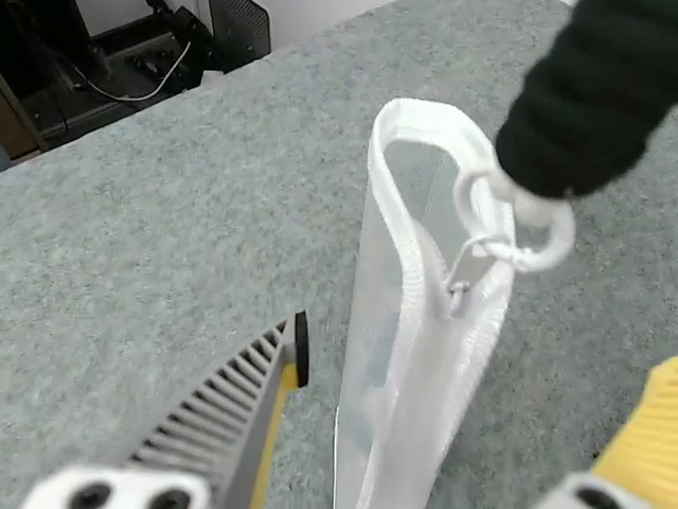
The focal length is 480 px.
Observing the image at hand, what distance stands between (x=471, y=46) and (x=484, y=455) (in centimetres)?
45.7

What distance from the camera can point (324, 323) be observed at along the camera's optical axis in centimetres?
36.0

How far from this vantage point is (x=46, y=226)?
0.401m

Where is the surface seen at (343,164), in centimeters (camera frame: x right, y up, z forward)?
(1.6, 7.9, 45.5)

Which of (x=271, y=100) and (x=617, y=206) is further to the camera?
(x=271, y=100)

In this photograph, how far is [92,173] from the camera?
43.6 cm

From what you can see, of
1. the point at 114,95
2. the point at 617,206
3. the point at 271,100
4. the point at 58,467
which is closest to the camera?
the point at 58,467

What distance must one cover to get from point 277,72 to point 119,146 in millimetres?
186

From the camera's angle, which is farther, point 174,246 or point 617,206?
point 617,206

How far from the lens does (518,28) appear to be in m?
0.596

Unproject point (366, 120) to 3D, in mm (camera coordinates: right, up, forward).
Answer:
(39, 130, 491)

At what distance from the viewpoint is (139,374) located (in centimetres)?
33.4

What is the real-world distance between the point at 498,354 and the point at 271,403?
285 millimetres

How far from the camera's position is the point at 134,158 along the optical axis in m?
0.448

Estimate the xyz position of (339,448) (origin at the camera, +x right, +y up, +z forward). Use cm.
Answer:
(0.8, -12.6, 30.7)

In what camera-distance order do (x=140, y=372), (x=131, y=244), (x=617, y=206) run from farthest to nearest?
(x=617, y=206), (x=131, y=244), (x=140, y=372)

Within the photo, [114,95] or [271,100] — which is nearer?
[271,100]

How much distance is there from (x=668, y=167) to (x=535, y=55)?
195 millimetres

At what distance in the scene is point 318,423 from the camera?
320 mm

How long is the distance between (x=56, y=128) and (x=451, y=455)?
1.527 meters

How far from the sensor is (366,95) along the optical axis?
512 millimetres

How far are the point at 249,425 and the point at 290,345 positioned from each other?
0.099ft

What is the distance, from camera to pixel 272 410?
0.107 m
